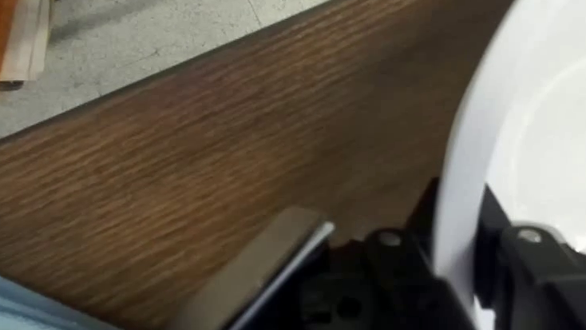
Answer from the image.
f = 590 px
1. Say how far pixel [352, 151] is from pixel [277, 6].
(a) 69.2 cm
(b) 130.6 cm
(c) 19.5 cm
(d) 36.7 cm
(a)
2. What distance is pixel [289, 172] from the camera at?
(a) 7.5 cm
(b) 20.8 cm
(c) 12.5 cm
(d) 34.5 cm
(b)
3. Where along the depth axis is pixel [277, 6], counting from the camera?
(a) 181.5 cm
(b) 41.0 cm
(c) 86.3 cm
(c)
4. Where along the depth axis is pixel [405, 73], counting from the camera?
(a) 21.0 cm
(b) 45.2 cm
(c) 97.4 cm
(a)
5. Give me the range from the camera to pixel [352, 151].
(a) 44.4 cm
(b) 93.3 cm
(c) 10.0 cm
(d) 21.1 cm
(d)
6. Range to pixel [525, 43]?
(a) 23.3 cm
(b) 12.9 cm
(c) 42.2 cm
(b)
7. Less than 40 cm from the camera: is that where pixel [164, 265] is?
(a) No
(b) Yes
(b)
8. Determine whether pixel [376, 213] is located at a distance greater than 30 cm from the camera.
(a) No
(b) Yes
(a)
